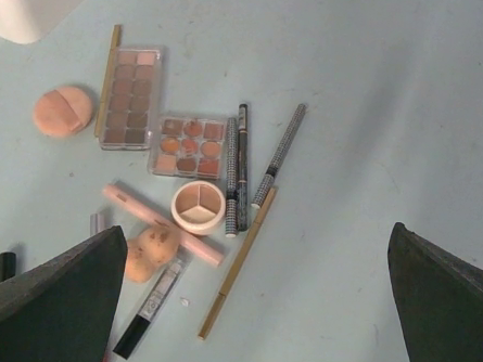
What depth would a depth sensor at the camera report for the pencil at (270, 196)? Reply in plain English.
From the lens, the pencil at (270, 196) is about 44.5 centimetres away.

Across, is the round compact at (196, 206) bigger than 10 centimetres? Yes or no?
No.

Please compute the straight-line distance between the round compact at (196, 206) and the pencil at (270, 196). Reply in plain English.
The vector from the round compact at (196, 206) to the pencil at (270, 196) has a length of 7.1 centimetres.

